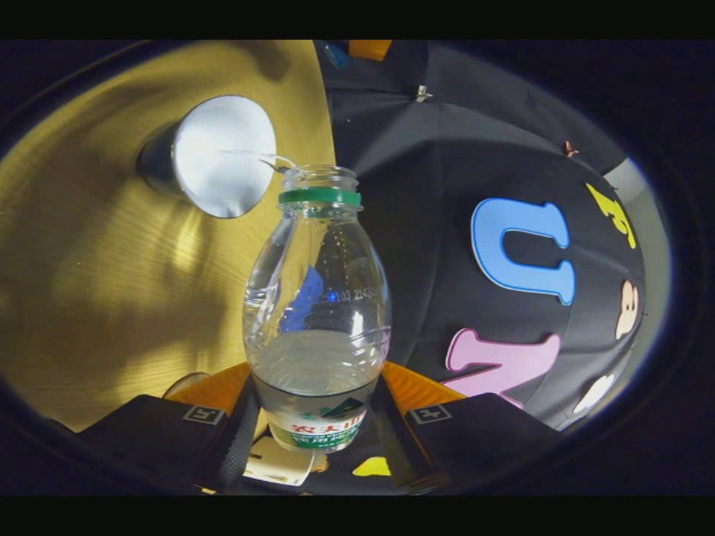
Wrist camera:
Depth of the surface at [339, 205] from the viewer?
96 mm
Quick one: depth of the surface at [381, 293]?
101 mm
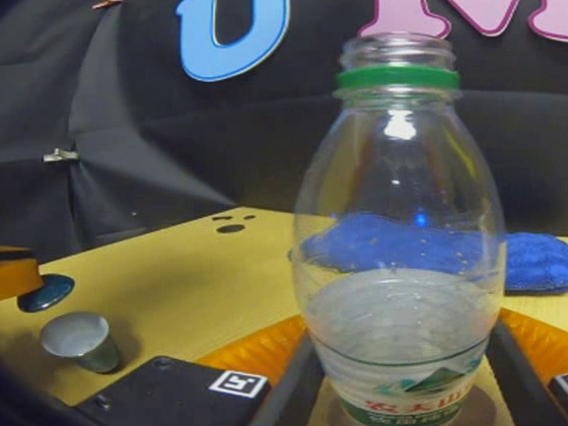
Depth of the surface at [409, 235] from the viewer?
81 mm
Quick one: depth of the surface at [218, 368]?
92 mm
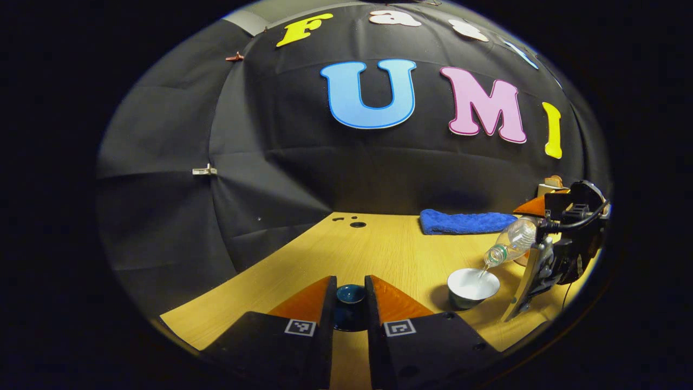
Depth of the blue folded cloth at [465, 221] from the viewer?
461 mm
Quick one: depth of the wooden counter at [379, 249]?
385 mm
